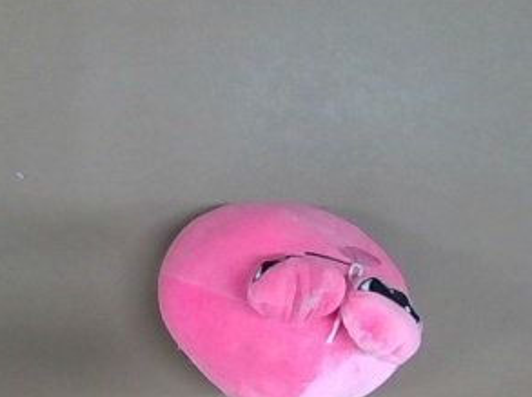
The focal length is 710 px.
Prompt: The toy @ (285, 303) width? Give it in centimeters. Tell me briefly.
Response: About 17.1cm.

